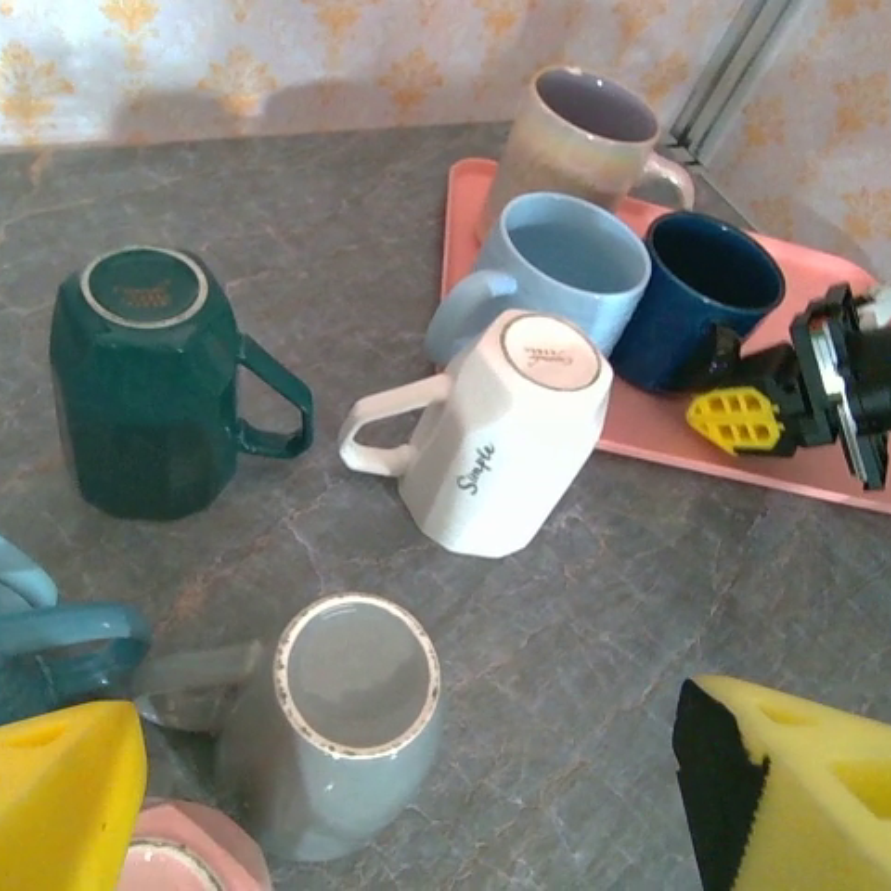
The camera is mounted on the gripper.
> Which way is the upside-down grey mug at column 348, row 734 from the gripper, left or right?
left
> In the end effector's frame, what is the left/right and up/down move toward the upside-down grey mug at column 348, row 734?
left by 17 millimeters; down by 96 millimeters
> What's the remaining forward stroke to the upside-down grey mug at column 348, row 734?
86 millimeters
